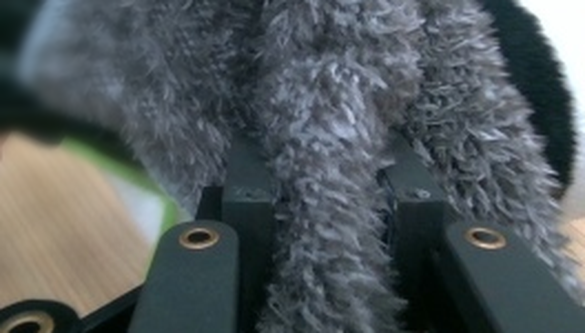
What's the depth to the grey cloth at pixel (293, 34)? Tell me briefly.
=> The grey cloth at pixel (293, 34) sits about 8.3 cm away.
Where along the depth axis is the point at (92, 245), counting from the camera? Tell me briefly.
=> It's about 26.4 cm away.
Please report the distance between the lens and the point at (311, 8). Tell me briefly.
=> Roughly 8.2 cm from the viewpoint.
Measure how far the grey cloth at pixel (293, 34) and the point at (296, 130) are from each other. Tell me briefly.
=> Somewhere around 1.7 cm.
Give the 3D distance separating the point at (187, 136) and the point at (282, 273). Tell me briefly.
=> The distance is about 3.2 cm.
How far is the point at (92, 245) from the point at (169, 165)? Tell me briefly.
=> About 19.6 cm, straight-line.
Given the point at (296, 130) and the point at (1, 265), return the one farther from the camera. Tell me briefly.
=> I think the point at (1, 265).
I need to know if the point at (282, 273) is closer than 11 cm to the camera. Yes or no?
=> Yes.
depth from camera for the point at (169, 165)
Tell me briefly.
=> Depth: 9.3 cm.
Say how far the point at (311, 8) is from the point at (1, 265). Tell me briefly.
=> It comes to 25.0 cm.
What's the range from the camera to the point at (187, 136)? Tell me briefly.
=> That's 9.2 cm.
